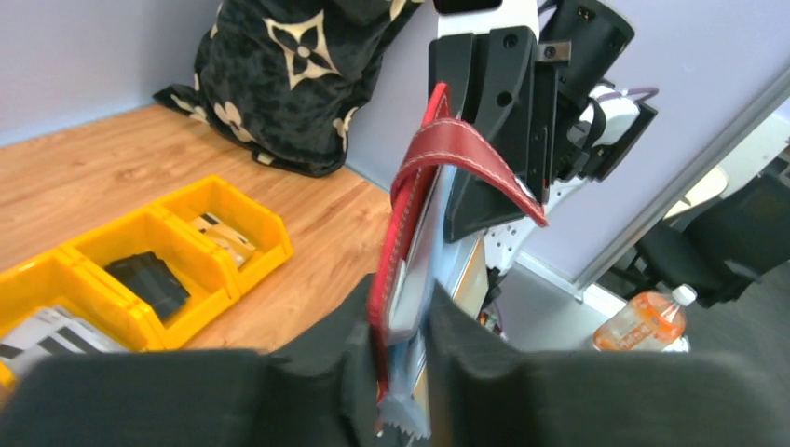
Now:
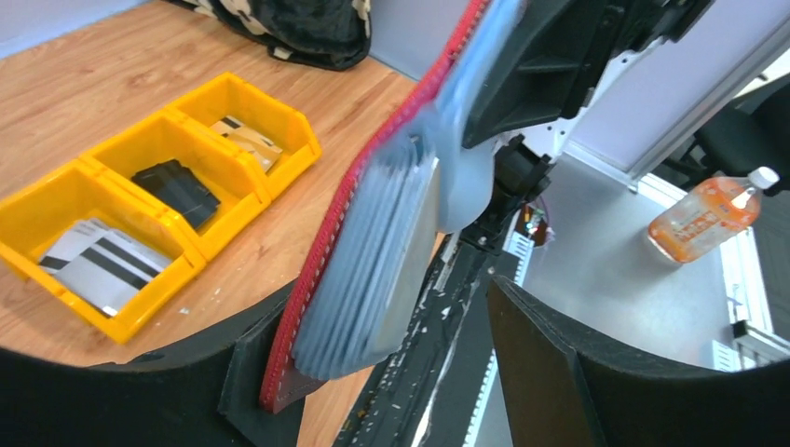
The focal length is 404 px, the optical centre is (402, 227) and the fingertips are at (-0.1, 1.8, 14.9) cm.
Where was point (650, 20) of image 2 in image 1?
[571, 158]
